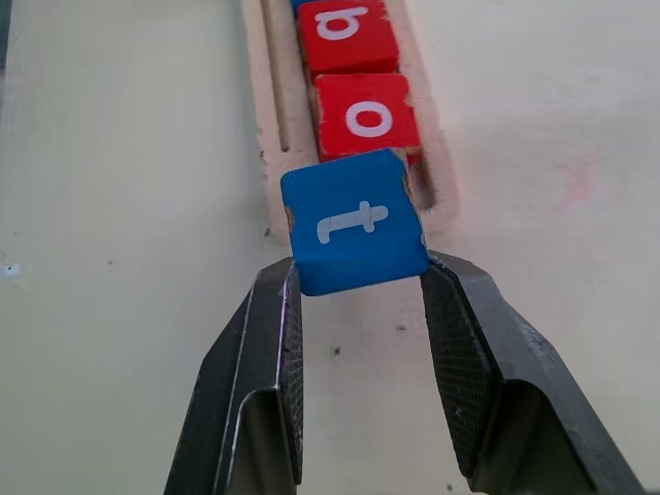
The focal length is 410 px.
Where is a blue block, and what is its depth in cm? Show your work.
Location: (356, 232)
Opposite edges: (340, 160), (367, 284)
Span in pixels = sqrt((367 - 340)^2 + (284 - 160)^2) = 127 px
True span ≈ 3.1 cm
Distance from the camera = focal length * true span / span in pixels = 410 * 3.1 / 127 = 10.0 cm
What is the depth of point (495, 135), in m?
0.138
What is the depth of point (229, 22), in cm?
15.6
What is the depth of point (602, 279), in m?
0.120
